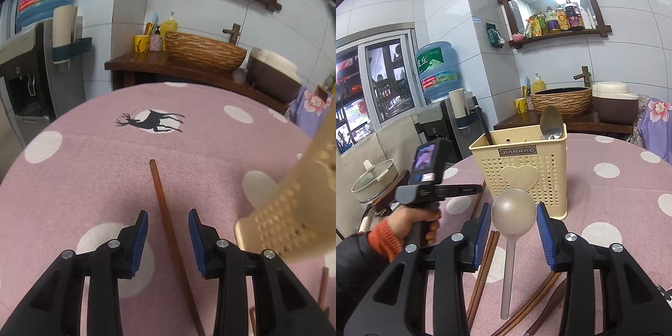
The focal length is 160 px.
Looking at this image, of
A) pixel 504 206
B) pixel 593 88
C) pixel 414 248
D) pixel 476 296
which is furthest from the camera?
pixel 593 88

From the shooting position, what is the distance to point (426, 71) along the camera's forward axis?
2.500ft

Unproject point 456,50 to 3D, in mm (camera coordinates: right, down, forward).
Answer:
(-341, -805, 835)

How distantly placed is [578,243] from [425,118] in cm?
109.1

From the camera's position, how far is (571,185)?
1.082ft

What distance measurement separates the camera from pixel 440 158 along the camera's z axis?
0.24 m

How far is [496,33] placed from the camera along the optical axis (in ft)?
2.52

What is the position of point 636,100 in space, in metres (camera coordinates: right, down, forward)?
(0.555, -0.290, 0.449)

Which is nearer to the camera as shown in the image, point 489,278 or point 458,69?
point 489,278

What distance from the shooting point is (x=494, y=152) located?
0.22 metres

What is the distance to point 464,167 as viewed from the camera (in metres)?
0.55

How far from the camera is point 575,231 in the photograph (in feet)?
0.75

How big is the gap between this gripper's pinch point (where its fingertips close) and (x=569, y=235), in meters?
0.06

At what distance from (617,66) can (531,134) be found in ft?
3.38

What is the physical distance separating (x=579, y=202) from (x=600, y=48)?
107.6cm

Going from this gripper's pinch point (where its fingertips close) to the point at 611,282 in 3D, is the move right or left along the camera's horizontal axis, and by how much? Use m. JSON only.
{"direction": "right", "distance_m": 0.038}

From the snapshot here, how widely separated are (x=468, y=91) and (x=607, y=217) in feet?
3.48

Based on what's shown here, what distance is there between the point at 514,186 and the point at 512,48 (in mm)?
1245

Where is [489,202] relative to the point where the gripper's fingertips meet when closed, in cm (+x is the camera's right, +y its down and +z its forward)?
(-4.3, 4.2, 22.5)

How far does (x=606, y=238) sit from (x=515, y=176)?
18.0 cm

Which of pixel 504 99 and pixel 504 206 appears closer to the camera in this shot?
pixel 504 206

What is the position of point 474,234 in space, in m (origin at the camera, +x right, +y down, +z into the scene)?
(-0.017, 0.038, 0.084)

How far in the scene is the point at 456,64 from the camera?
2.968 ft

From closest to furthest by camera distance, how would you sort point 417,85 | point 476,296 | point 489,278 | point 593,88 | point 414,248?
point 414,248 < point 476,296 < point 489,278 < point 593,88 < point 417,85

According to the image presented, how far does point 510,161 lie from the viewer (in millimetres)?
222

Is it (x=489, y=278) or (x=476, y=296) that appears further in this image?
(x=489, y=278)

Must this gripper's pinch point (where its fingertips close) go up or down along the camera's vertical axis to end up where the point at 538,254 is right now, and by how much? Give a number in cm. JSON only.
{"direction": "down", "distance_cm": 9.8}
